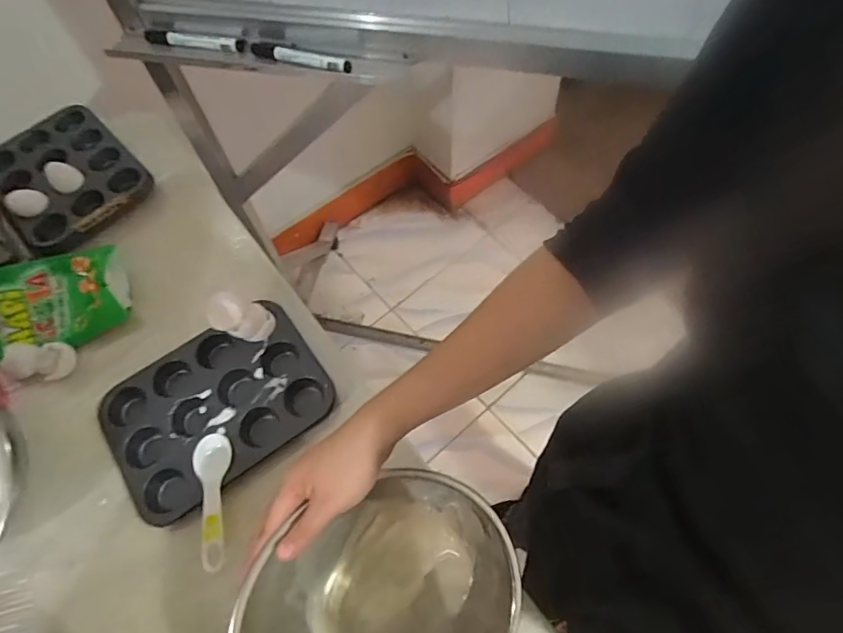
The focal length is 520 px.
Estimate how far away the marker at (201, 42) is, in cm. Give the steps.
Edges: (144, 35), (245, 47)
True span parallel to the image plane ≈ 13.6 cm
Span in the image = √((245 - 144)² + (47 - 35)²) = 102 px
Distance = focal length × true span / span in the image = 520 × 13.6 / 102 = 69.3 cm
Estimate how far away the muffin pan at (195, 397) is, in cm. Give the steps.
Edges: (120, 471), (308, 346)
True span parallel to the image plane ≈ 27.3 cm
Span in the image = √((308 - 120)² + (471 - 346)²) = 226 px
Distance = focal length × true span / span in the image = 520 × 27.3 / 226 = 62.8 cm
